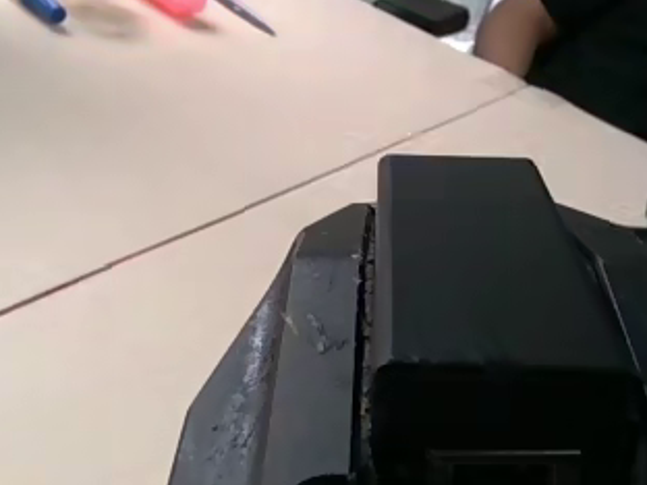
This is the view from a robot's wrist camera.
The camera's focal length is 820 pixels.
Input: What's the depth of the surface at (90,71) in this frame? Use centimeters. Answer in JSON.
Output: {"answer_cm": 39.6}
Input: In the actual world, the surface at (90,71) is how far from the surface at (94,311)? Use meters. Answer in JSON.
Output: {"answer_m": 0.184}
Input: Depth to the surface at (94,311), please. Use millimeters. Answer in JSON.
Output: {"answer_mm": 250}
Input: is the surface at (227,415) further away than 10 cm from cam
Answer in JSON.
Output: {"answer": false}
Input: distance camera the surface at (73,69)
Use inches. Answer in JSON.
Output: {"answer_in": 15.4}
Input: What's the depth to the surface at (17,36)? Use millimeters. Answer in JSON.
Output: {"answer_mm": 400}
